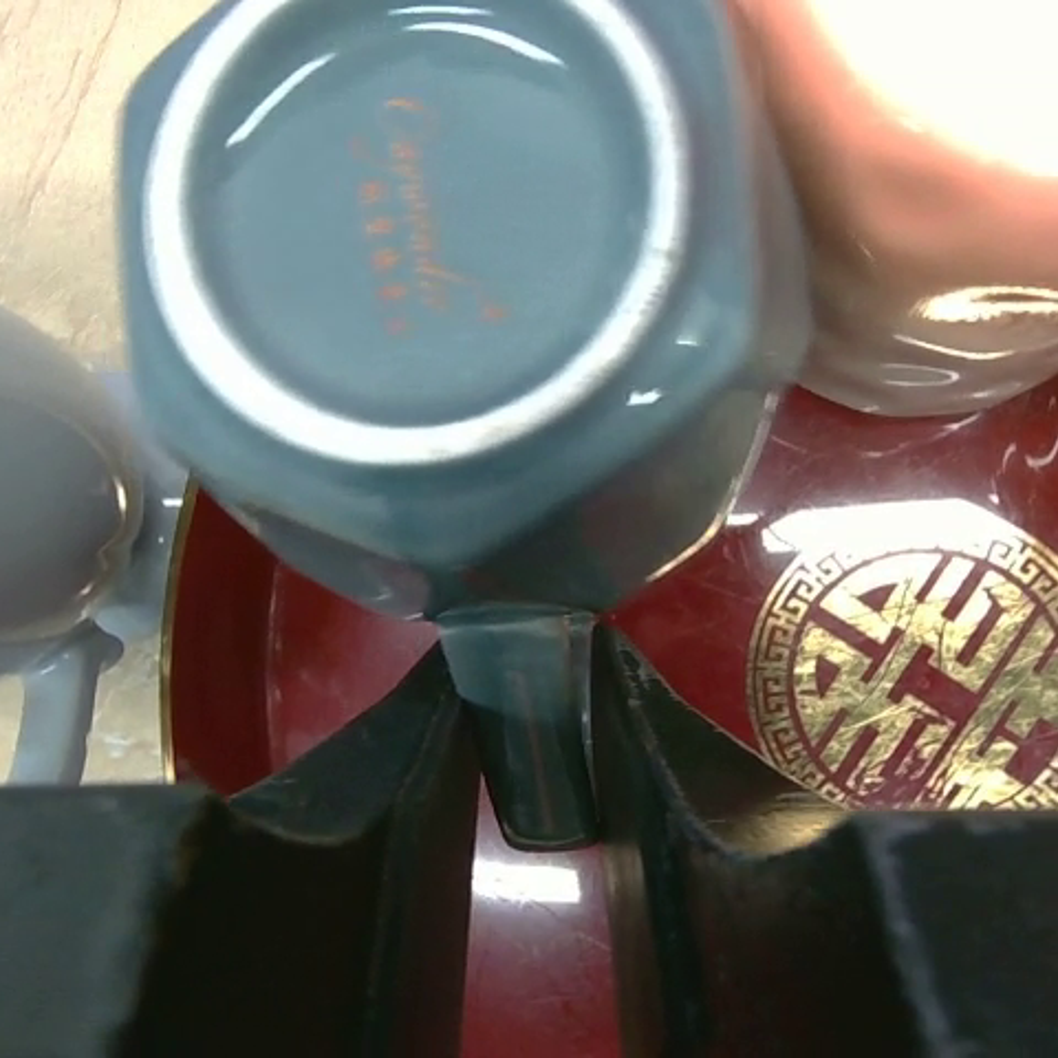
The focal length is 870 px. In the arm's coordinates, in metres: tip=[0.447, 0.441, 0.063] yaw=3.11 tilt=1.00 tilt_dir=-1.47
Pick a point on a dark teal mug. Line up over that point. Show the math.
Dark teal mug: at (441, 243)
Going straight down, the gripper lands at: (572, 645)
Offset right in the picture ≈ 0.007 m, after correcting for the viewing angle (in raw pixels, the point is left of the landing spot)
Offset up in the picture ≈ 0.035 m
Picture right, in the arm's axes = (cos(yaw), sin(yaw)) = (cos(3.11), sin(3.11)) = (-1.000, 0.032)
Picture up, in the arm's axes = (-sin(yaw), cos(yaw)) = (-0.032, -1.000)
Move = offset right · picture right + offset up · picture up = 0.007 · (-1.000, 0.032) + 0.035 · (-0.032, -1.000) = (-0.008, -0.035) m
Goal = tip + move = (0.447, 0.441) + (-0.008, -0.035) = (0.439, 0.406) m
Distance to move = √((-0.008)² + (-0.035)²) = 0.036 m
Lined up before moving (within 0.02 m)? 0.036 ≥ 0.02, so no
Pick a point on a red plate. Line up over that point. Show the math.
Red plate: at (706, 668)
Going straight down, the gripper lands at: (572, 645)
Offset right in the picture ≈ 0.028 m
Offset up in the picture ≈ -0.004 m
Picture right, in the arm's axes = (cos(yaw), sin(yaw)) = (cos(3.11), sin(3.11)) = (-1.000, 0.032)
Picture up, in the arm's axes = (-sin(yaw), cos(yaw)) = (-0.032, -1.000)
Move = offset right · picture right + offset up · picture up = 0.028 · (-1.000, 0.032) + (-0.004) · (-0.032, -1.000) = (-0.028, 0.005) m
Goal = tip + move = (0.447, 0.441) + (-0.028, 0.005) = (0.419, 0.446) m
Distance to move = √((-0.028)² + 0.005²) = 0.028 m
Lined up before moving (within 0.02 m)? 0.028 ≥ 0.02, so no
